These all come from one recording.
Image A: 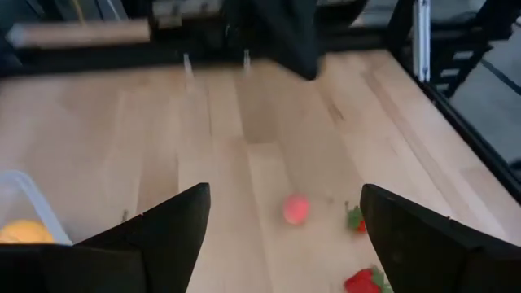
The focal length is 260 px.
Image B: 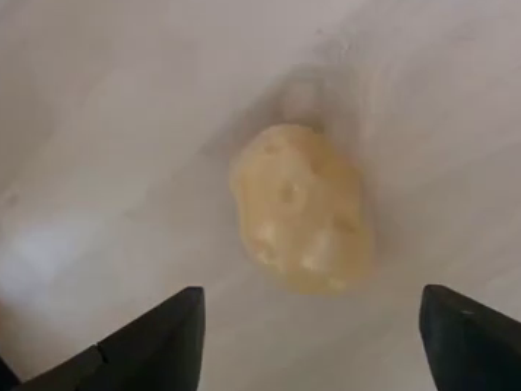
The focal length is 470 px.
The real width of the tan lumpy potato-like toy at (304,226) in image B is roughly 4.2 cm.
